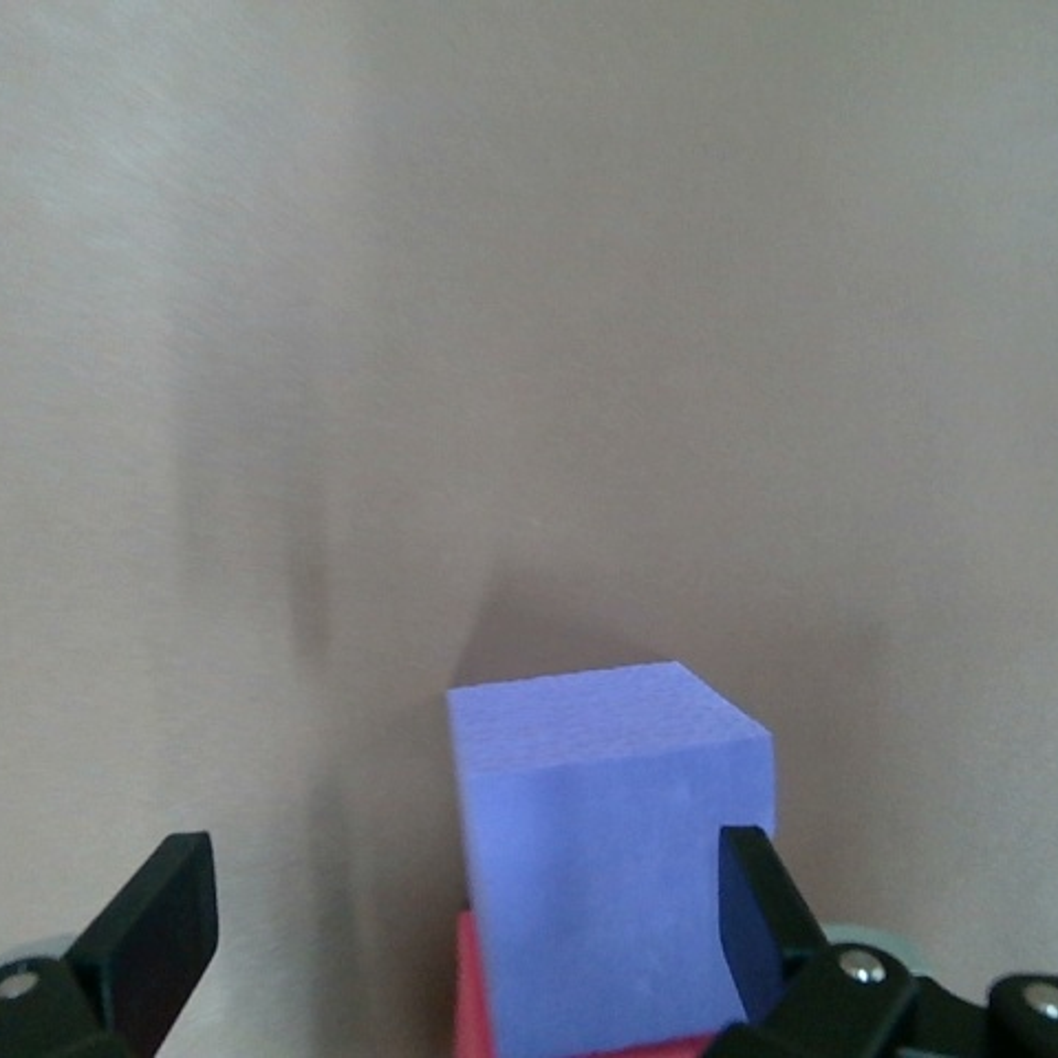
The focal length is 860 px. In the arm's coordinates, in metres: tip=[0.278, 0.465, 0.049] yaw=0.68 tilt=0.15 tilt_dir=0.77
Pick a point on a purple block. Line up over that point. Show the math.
Purple block: pixel (602, 781)
Where the gripper would land: (466, 842)
Error right in the picture ≈ 0.026 m
Error up in the picture ≈ 0.014 m
Picture right, in the arm's axes = (cos(yaw), sin(yaw)) = (cos(0.68), sin(0.68)) = (0.778, 0.629)
Picture up, in the arm's axes = (-sin(yaw), cos(yaw)) = (-0.629, 0.778)
Move = error right * picture right + error up * picture up = 0.026 * (0.778, 0.629) + 0.014 * (-0.629, 0.778) = (0.011, 0.027) m
Target = tip + move = (0.278, 0.465) + (0.011, 0.027) = (0.289, 0.492) m
Distance to move = sqrt(0.011^2 + 0.027^2) = 0.029 m
Lined up before moving (within 0.02 m)? 0.029 >= 0.02, so no
